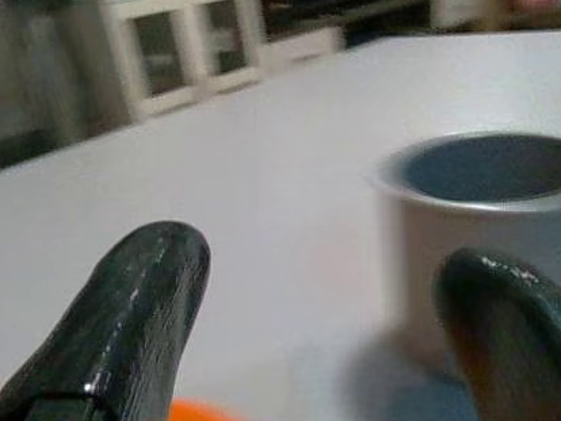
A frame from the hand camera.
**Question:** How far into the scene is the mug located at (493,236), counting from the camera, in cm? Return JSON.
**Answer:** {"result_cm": 18.8}

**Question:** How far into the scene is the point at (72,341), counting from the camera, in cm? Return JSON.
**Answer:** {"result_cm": 6.8}

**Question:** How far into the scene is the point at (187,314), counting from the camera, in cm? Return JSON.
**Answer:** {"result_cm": 9.0}

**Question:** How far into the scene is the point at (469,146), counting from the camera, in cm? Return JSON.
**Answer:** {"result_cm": 23.9}

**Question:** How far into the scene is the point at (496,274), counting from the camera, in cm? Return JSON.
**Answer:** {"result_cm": 8.1}

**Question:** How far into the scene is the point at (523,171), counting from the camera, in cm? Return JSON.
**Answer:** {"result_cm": 23.3}

